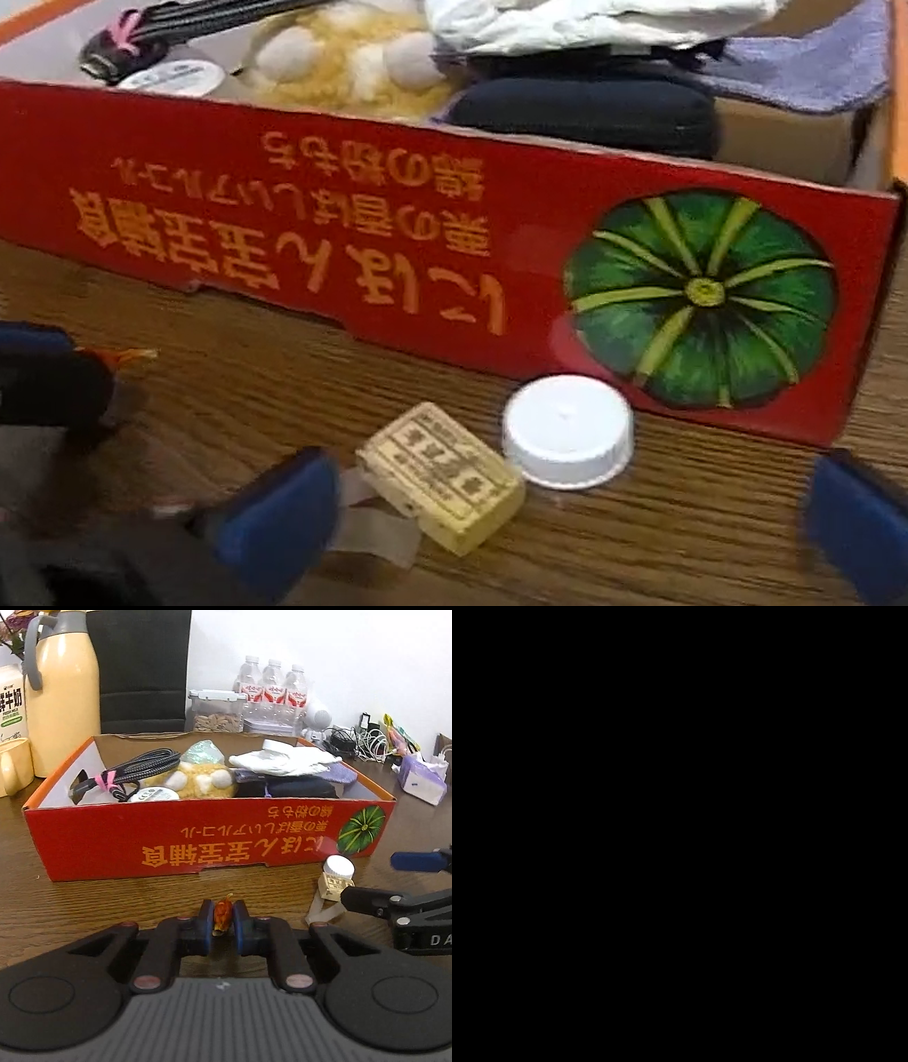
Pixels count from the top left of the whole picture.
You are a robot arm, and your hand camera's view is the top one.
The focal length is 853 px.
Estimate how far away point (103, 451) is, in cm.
19.0
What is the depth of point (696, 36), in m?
0.214
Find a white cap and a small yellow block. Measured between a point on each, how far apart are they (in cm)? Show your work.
White cap: at (569, 431), depth ~ 18.8 cm
Small yellow block: at (446, 477), depth ~ 17.3 cm
Offset across the image ~ 2.6 cm
Depth offset = 18.8 - 17.3 = 1.5 cm
Straight-line distance = sqrt(offset across the image**2 + depth offset**2) = sqrt(2.6**2 + 1.5**2) = 3.0 cm
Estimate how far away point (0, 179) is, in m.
0.251
